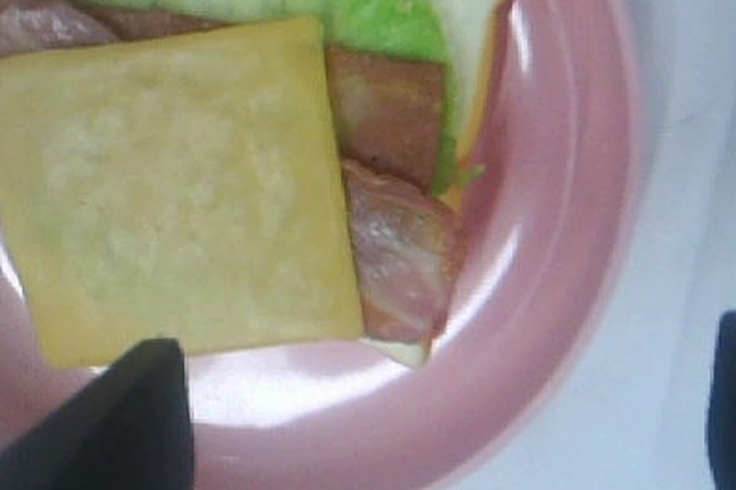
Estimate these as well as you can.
1. How far does the yellow cheese square at pixel [164, 174] lie from the point of view of this shot in centimetres? Roughly is fine. Return JSON.
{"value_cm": 23}
2. Determine whether the yellow cheese square at pixel [164, 174] is wider than 20 centimetres. Return JSON.
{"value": false}
